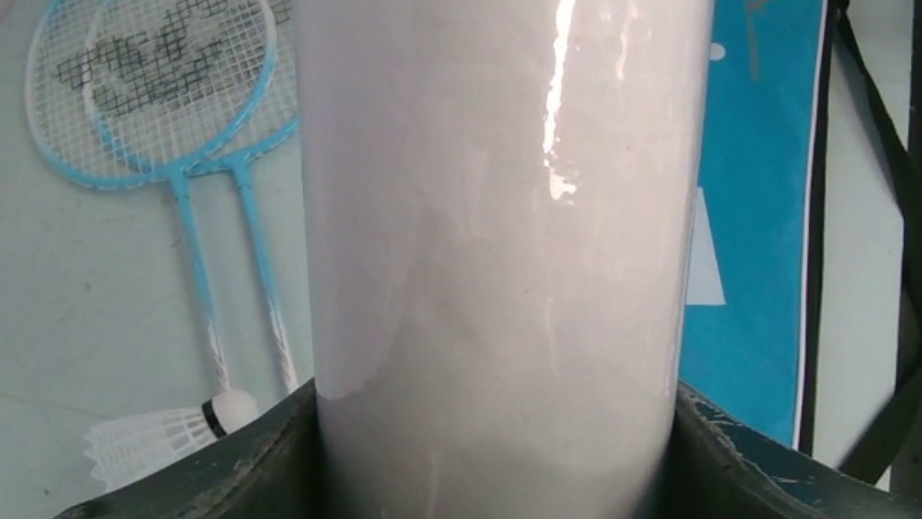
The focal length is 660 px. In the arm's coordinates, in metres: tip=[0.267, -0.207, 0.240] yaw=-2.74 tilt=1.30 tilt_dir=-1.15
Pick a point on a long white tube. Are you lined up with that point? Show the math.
Long white tube: at (503, 52)
Spot straight below the gripper: (498, 382)
Error right in the picture: about 0.008 m
Error up in the picture: about 0.014 m
Picture right, in the arm's axes = (cos(yaw), sin(yaw)) = (cos(-2.74), sin(-2.74)) = (-0.920, -0.391)
Picture up, in the arm's axes = (-sin(yaw), cos(yaw)) = (0.391, -0.920)
Move = error right * picture right + error up * picture up = 0.008 * (-0.920, -0.391) + 0.014 * (0.391, -0.920) = (-0.002, -0.016) m
Target = tip + move = (0.267, -0.207) + (-0.002, -0.016) = (0.265, -0.223) m
Distance to move = sqrt((-0.002)^2 + (-0.016)^2) = 0.016 m
Lined up (within 0.02 m)? 0.016 < 0.02, so yes
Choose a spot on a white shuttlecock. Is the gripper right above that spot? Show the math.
White shuttlecock: at (142, 443)
Spot straight below the gripper: (498, 382)
Error right in the picture: about -0.199 m
Error up in the picture: about 0.028 m (as if seen from straight overhead; perspective puts the point's pixel below the landing spot)
Picture right, in the arm's axes = (cos(yaw), sin(yaw)) = (cos(-2.74), sin(-2.74)) = (-0.920, -0.391)
Picture up, in the arm's axes = (-sin(yaw), cos(yaw)) = (0.391, -0.920)
Move = error right * picture right + error up * picture up = -0.199 * (-0.920, -0.391) + 0.028 * (0.391, -0.920) = (0.194, 0.052) m
Target = tip + move = (0.267, -0.207) + (0.194, 0.052) = (0.461, -0.155) m
Distance to move = sqrt(0.194^2 + 0.052^2) = 0.201 m
Lined up (within 0.02 m)? 0.201 >= 0.02, so no
